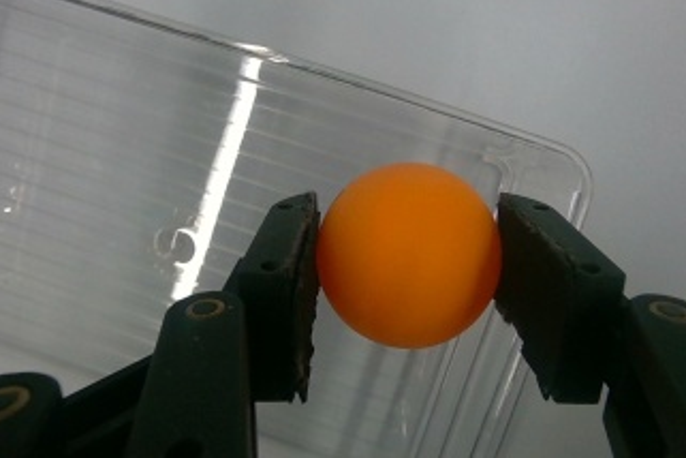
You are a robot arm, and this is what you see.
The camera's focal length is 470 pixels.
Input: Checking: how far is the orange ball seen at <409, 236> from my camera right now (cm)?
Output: Around 7.7cm.
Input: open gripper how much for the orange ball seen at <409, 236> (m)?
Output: 0.033m or so.
